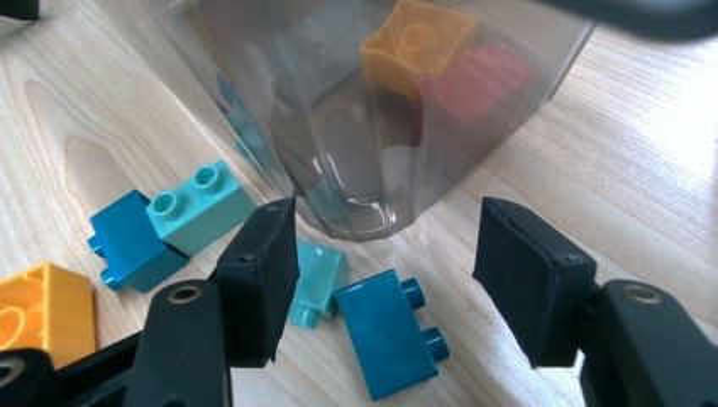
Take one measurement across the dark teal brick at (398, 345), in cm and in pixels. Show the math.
True size ≈ 3.1 cm
Endpoints: (372, 277), (413, 383)
Size in the image = √((413 - 372)² + (383 - 277)²) = 114 px
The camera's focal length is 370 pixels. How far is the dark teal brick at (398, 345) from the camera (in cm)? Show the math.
Distance from the camera = focal length · true size / size in the image = 370 · 3.1 / 114 = 10.1 cm
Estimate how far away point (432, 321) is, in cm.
11.7
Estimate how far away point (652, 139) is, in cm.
13.7
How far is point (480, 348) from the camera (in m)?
0.111
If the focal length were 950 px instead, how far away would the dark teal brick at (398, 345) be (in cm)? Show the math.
Distance from the camera = focal length · true size / size in the image = 950 · 3.1 / 114 = 25.8 cm
